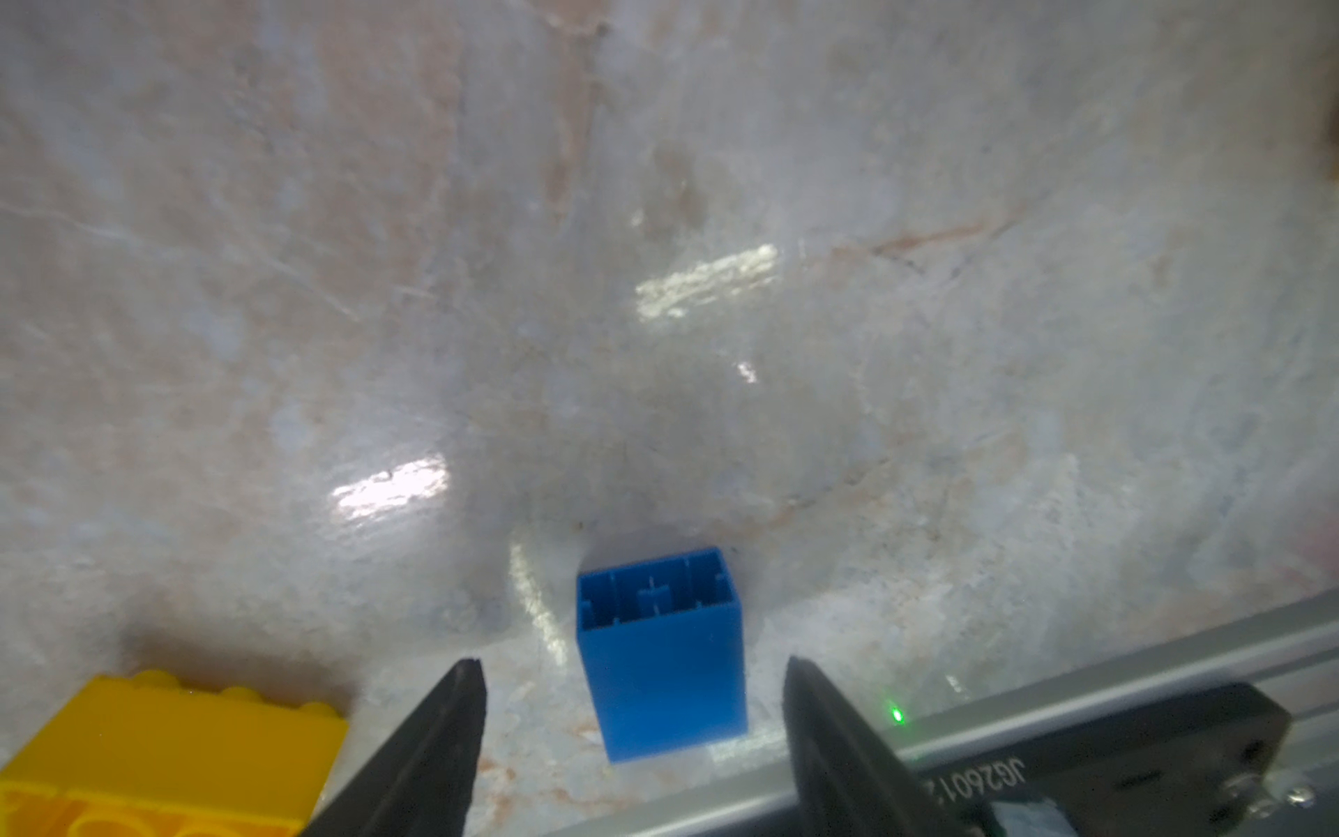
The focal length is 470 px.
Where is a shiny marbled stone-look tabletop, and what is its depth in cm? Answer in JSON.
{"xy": [653, 217], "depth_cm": 7.3}
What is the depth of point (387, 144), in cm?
6.6
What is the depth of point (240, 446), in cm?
8.2
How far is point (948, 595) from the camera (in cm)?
11.4
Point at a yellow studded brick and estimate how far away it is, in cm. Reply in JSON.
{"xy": [165, 755], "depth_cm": 8.7}
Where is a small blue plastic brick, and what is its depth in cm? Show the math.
Pixel: (664, 667)
Opposite edges: (646, 559), (683, 748)
Size in pixels = sqrt((683 - 646)^2 + (748 - 559)^2) = 193 px
Real size: about 3.9 cm
Depth = focal length * real size / size in pixels = 470 * 3.9 / 193 = 9.5 cm
